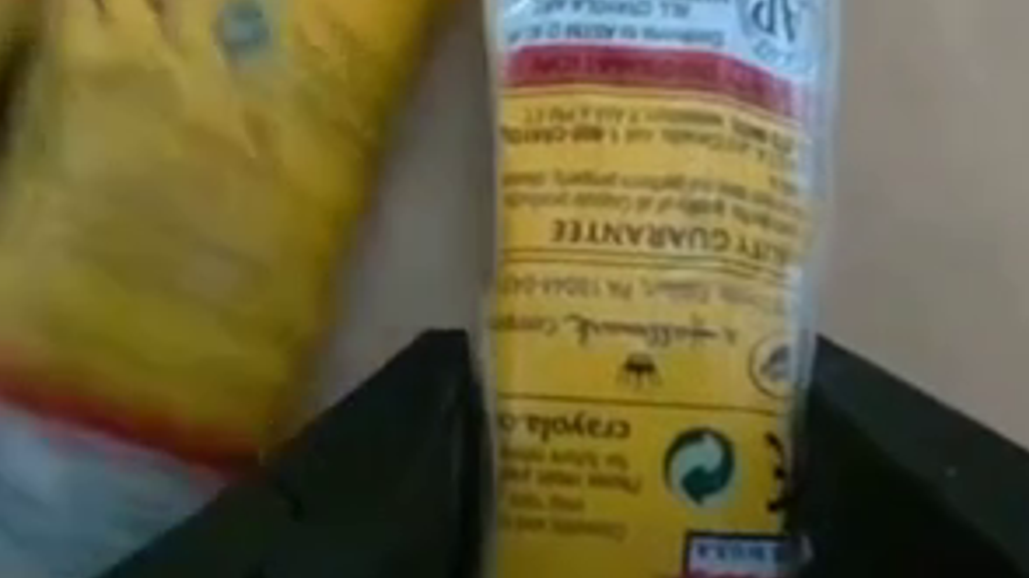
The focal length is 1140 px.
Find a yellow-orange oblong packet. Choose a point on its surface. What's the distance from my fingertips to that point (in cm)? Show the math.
Where the fingertips would meet: pixel (614, 374), depth ~ 10.9 cm
Yellow-orange oblong packet: pixel (645, 173), depth ~ 9.1 cm
Forward = object depth - fingertip depth = 9.1 - 10.9 = -1.8 cm
Right of the fingertips ~ 0.1 cm
Down from the fingertips ~ -1.9 cm
Total distance = sqrt(forward**2 + right**2 + down**2) = sqrt((-1.8)**2 + 0.1**2 + (-1.9)**2) = 2.6 cm
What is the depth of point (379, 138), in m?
0.099
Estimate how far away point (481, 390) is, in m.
0.095
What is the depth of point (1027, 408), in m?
0.113
